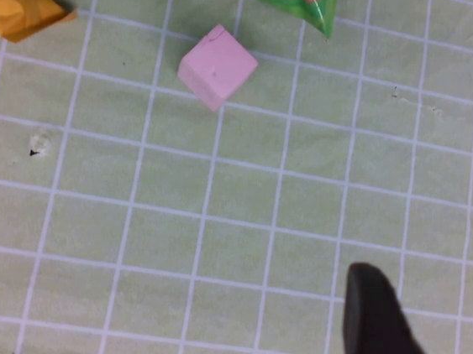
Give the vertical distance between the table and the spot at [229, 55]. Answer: 4 centimetres.
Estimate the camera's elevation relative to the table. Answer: 33 centimetres.
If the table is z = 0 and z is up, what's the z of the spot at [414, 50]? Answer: 0 centimetres.
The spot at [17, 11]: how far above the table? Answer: 4 centimetres.
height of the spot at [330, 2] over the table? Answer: 4 centimetres.
